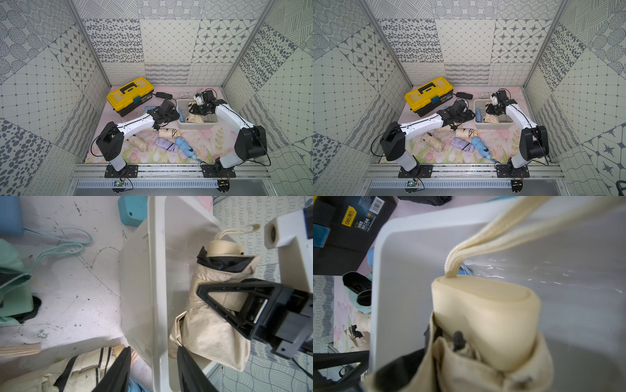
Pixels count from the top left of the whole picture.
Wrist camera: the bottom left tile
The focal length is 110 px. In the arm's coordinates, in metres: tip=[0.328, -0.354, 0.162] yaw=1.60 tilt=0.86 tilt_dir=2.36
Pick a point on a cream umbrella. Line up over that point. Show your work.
Cream umbrella: pixel (208, 335)
Spot straight below the gripper: (154, 353)
Offset right in the picture: about 0.107 m
Offset up in the picture: about -0.006 m, after correcting for the viewing angle (in raw pixels, the point is above the landing spot)
Picture right, in the arm's axes = (cos(yaw), sin(yaw)) = (cos(1.60), sin(1.60)) = (-0.029, 1.000)
Picture up, in the arm's axes = (-sin(yaw), cos(yaw)) = (-1.000, -0.029)
Move = offset right * picture right + offset up * picture up = 0.107 * (-0.029, 1.000) + (-0.006) * (-1.000, -0.029) = (0.003, 0.107) m
New position = tip + move = (0.328, -0.354) + (0.003, 0.107) = (0.331, -0.247) m
Distance to move = sqrt(0.003^2 + 0.107^2) = 0.107 m
Lined up before the move (within 0.02 m)? 0.107 >= 0.02, so no
